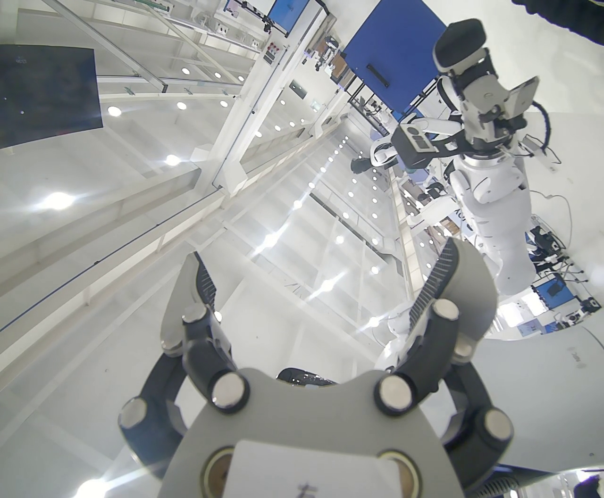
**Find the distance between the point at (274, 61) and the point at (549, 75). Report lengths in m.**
Just about 5.224 m.

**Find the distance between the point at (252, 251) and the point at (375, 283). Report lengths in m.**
Just about 3.119 m.

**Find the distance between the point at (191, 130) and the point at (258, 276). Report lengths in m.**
Just about 3.984 m.

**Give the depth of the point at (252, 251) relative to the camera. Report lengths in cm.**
531.4 cm, roughly.

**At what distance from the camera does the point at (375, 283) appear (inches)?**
Estimated at 223.0 in.

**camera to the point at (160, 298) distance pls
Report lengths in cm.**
The depth is 416.1 cm.

